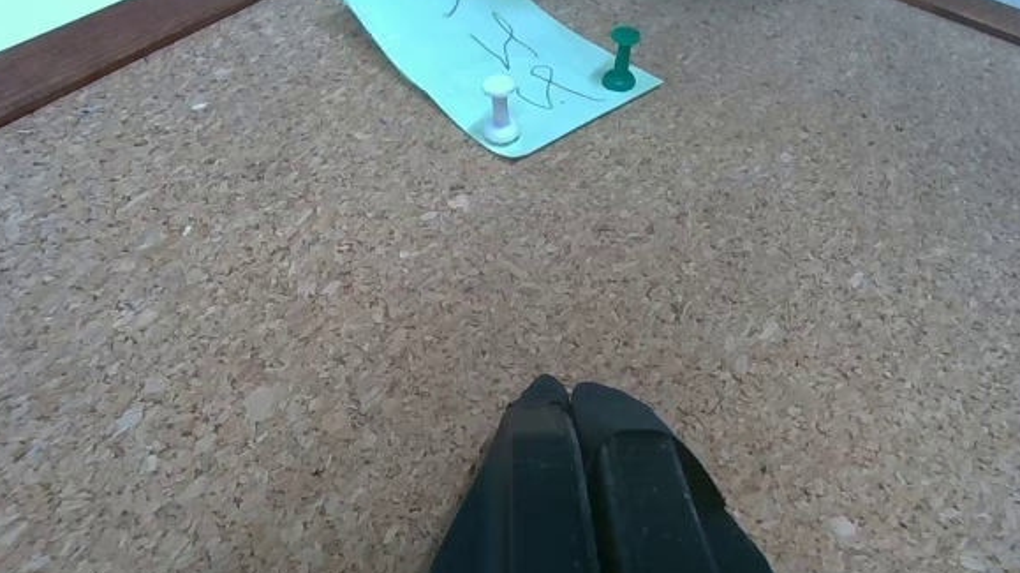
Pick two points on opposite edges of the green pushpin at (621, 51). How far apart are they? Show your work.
Physical span ≈ 1.4 cm
Opposite edges: (617, 91), (625, 26)
Apparent span = √((625 - 617)² + (91 - 26)²) = 65 px
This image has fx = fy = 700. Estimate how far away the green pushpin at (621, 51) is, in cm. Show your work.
Distance = focal length × physical span / apparent span = 700 × 1.4 / 65 = 15.1 cm
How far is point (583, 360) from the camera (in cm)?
11.4
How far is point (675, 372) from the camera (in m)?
0.114
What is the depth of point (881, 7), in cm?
20.3
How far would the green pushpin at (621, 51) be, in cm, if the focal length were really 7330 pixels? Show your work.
Distance = focal length × physical span / apparent span = 7330 × 1.4 / 65 = 157.9 cm
